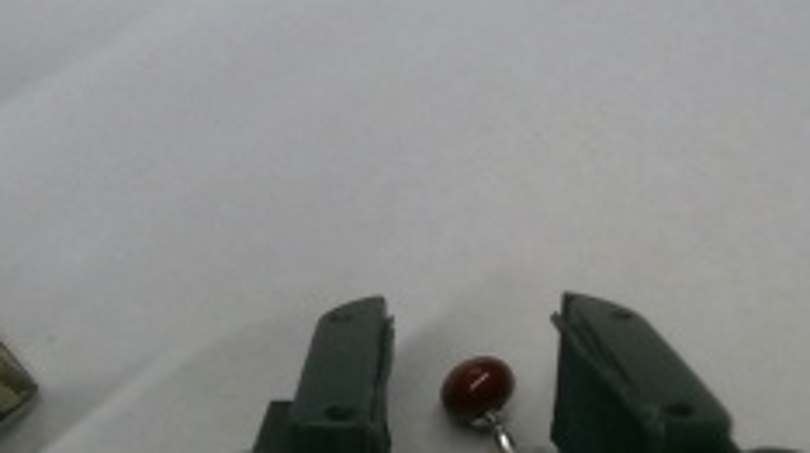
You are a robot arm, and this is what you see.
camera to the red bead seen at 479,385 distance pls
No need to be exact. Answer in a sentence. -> The red bead seen at 479,385 appears at a camera distance of 11 cm.
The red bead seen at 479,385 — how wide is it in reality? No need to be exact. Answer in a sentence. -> The span of the red bead seen at 479,385 from edge to edge is 1 cm.
